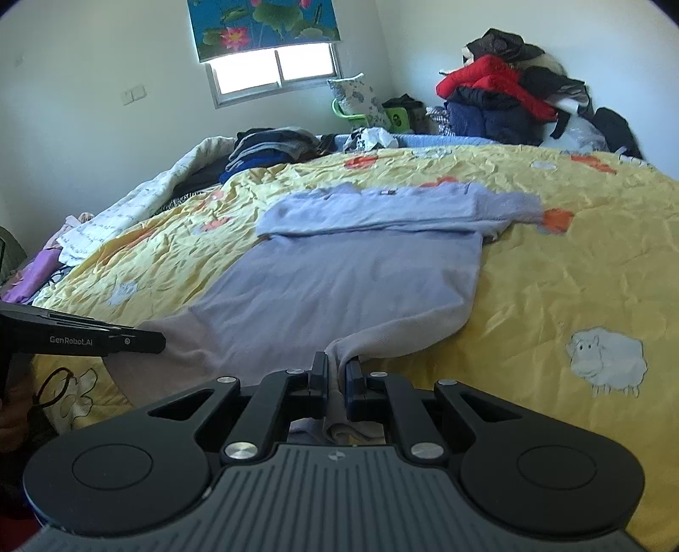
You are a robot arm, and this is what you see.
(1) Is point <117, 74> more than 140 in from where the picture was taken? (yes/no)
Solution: No
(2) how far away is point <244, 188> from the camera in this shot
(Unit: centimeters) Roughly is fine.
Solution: 73
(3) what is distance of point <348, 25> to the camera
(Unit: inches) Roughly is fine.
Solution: 85
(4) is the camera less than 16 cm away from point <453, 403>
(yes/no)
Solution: Yes
